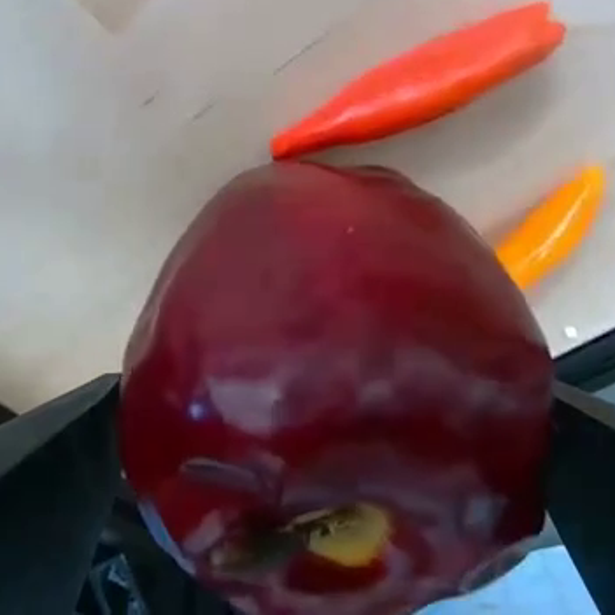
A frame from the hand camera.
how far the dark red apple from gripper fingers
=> ~3.8 centimeters
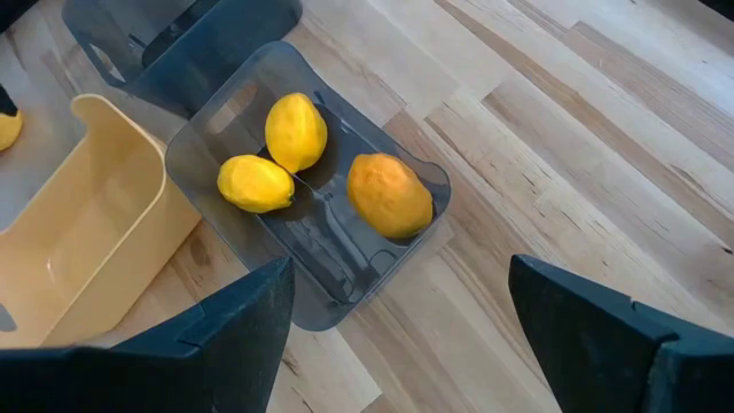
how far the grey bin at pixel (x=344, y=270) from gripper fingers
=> ~21.9 centimeters
